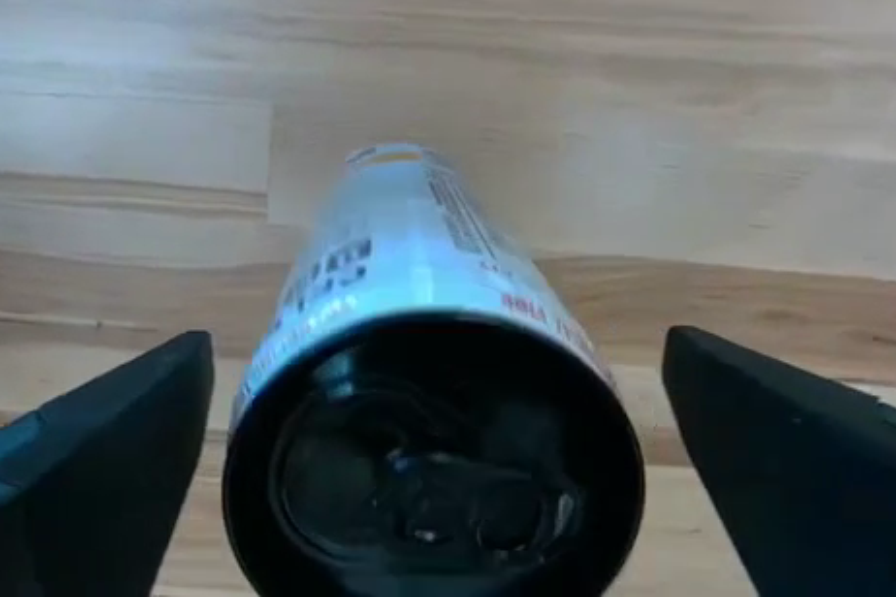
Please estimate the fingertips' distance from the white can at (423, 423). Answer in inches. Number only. 1.3
